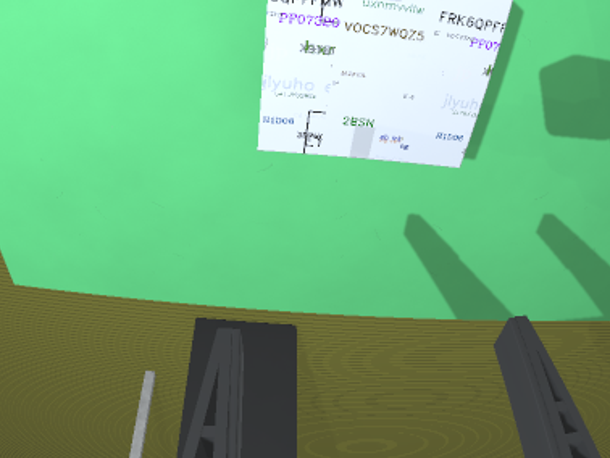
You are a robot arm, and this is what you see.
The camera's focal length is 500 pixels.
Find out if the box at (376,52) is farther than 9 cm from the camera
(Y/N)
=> Y.
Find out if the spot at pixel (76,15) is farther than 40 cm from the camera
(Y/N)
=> N.
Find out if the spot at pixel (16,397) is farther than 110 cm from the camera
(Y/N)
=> Y.
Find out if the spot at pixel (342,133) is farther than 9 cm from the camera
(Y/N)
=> Y.
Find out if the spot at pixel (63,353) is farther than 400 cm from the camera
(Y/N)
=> N.
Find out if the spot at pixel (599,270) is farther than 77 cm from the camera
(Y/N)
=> N.
